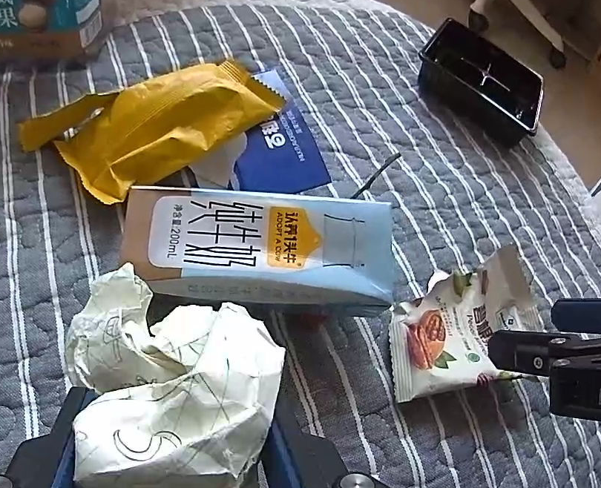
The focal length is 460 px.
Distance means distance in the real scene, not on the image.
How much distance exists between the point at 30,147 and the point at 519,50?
1357mm

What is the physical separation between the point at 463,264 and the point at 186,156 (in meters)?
0.179

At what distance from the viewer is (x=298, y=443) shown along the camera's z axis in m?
0.091

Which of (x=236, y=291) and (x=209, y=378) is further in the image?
(x=236, y=291)

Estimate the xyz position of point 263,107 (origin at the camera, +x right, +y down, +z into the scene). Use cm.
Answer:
(-1.8, -7.7, 24.9)

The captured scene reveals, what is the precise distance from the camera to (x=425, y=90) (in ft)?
1.210

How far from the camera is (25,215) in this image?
219mm

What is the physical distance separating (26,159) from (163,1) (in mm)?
210

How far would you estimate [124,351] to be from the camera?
0.105 metres

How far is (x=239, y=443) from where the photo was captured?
9.2cm

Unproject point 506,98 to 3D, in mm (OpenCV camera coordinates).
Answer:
(194, -131, 373)

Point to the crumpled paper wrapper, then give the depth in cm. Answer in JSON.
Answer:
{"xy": [175, 436], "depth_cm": 8.6}

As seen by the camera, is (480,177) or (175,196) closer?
(175,196)

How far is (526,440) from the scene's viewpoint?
0.724 ft

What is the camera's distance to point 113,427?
8.5cm

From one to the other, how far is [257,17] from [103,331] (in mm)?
333

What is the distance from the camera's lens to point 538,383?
0.793 feet

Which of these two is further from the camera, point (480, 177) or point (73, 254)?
point (480, 177)
